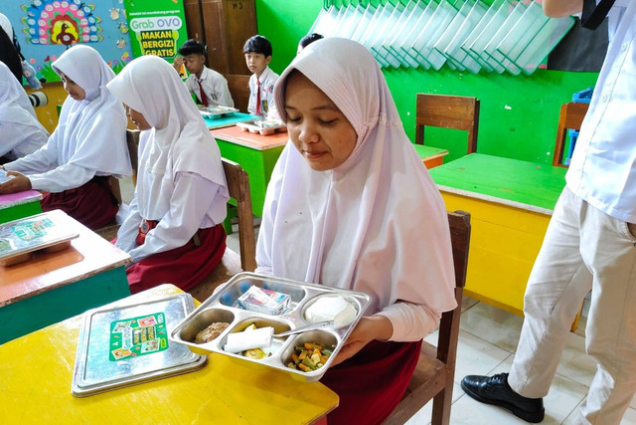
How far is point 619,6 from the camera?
1196 millimetres

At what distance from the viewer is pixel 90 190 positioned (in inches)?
88.9

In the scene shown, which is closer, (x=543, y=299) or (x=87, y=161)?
(x=543, y=299)

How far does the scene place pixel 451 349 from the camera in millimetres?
1213

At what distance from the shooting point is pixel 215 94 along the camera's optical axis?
4539 millimetres

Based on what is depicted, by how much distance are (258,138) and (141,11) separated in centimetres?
328

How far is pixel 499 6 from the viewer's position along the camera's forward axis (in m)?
2.92

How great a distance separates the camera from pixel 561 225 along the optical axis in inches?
52.3

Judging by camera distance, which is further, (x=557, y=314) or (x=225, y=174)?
(x=225, y=174)

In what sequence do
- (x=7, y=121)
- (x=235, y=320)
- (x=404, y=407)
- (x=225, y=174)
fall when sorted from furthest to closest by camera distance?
(x=7, y=121), (x=225, y=174), (x=404, y=407), (x=235, y=320)

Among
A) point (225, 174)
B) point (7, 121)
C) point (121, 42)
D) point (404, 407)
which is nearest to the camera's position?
point (404, 407)

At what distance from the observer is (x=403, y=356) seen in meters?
1.05

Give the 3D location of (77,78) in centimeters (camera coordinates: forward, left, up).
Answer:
(226, 122, 68)

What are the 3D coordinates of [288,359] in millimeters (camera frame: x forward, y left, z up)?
(722, 48, -239)

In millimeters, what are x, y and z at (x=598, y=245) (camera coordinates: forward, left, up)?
(1171, -739, -86)

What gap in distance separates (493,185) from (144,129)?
1546 mm

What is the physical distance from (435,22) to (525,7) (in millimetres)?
649

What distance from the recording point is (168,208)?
5.67ft

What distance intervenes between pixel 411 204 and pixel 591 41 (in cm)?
229

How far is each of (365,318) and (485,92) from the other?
280 centimetres

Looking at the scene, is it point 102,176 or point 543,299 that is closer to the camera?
point 543,299

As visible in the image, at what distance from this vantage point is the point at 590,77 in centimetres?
263

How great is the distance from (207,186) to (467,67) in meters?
2.32
